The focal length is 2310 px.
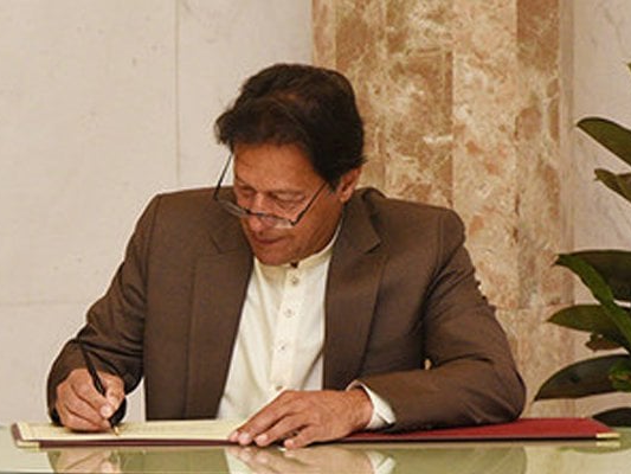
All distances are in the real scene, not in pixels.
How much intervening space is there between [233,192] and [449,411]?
104cm

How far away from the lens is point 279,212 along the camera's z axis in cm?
464

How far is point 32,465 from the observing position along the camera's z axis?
2970 mm

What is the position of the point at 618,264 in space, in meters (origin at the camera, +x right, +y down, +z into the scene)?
(0.87, 0.08, 6.66)

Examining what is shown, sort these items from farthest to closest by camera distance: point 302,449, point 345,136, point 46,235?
point 46,235, point 345,136, point 302,449

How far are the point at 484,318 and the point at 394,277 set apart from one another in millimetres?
227

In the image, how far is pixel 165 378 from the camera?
4882 millimetres

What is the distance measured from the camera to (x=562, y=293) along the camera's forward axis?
27.1ft

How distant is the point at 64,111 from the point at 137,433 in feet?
12.0

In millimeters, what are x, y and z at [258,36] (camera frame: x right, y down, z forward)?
(-206, -726, 8363)

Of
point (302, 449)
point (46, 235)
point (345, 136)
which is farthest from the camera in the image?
point (46, 235)

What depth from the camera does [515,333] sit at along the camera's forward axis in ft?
25.9

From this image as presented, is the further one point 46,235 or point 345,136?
point 46,235

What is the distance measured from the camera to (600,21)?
8385mm

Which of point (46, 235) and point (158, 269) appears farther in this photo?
point (46, 235)

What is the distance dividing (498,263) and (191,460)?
4.69 metres

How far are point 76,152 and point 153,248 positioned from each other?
7.95ft

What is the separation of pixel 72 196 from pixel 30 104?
39 centimetres

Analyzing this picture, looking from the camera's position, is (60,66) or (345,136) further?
(60,66)

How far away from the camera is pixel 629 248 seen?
835 cm

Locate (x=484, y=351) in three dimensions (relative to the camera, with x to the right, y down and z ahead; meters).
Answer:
(0.34, 0.23, 4.58)

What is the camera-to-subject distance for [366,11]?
815cm

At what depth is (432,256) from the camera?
4.92m
